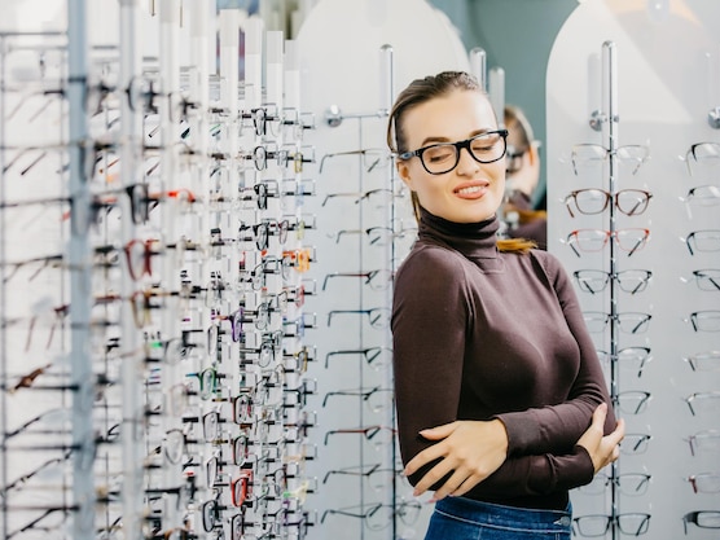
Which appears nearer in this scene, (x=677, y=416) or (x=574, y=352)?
(x=574, y=352)

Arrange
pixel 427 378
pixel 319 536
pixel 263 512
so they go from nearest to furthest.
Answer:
pixel 427 378 < pixel 263 512 < pixel 319 536

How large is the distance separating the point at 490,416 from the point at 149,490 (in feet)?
2.16

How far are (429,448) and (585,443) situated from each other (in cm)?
36

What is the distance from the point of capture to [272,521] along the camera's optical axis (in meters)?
3.44

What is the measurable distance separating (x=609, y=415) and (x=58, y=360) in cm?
103

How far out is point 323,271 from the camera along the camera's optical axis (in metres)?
4.37

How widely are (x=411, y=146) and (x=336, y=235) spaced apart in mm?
2200

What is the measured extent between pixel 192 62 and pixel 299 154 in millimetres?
1187

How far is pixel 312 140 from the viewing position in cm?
430

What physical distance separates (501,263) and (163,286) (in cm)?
63

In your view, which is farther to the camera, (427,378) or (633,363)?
(633,363)

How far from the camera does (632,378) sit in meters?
4.36

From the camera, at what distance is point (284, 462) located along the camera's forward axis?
11.9 ft

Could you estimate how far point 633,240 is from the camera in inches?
170

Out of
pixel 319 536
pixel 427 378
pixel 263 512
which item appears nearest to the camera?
pixel 427 378

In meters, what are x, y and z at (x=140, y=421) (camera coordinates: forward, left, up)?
(2.03, 0.38, -0.26)

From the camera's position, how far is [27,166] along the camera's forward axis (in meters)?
2.22

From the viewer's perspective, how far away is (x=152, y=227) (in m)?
2.27

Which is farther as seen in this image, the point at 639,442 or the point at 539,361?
the point at 639,442

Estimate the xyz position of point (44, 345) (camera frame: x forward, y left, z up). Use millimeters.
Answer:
(2079, 564, -134)

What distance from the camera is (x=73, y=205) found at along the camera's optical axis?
5.90 feet

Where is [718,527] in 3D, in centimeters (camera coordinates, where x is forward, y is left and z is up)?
(431, -133, -96)
